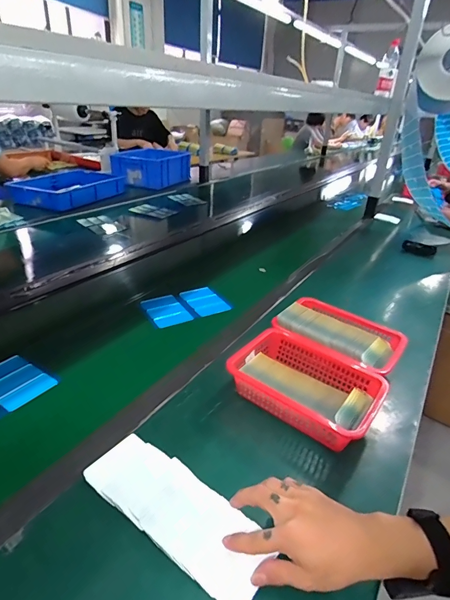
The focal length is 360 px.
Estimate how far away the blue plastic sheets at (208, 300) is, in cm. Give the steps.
Opposite edges: (179, 294), (232, 308)
True span ≈ 13.0 cm
Span in pixels = sqrt((232 - 179)^2 + (308 - 294)^2) = 55 px
Distance = focal length * true span / span in pixels = 360 * 13.0 / 55 = 85.1 cm
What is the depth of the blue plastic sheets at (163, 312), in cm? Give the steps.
Opposite edges: (140, 303), (193, 319)
True span ≈ 12.6 cm
Span in pixels = sqrt((193 - 140)^2 + (319 - 303)^2) = 55 px
Distance = focal length * true span / span in pixels = 360 * 12.6 / 55 = 82.5 cm
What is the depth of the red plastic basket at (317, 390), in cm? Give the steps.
Opposite edges: (227, 359), (365, 436)
True span ≈ 25.6 cm
Span in pixels = sqrt((365 - 227)^2 + (436 - 359)^2) = 158 px
Distance = focal length * true span / span in pixels = 360 * 25.6 / 158 = 58.3 cm
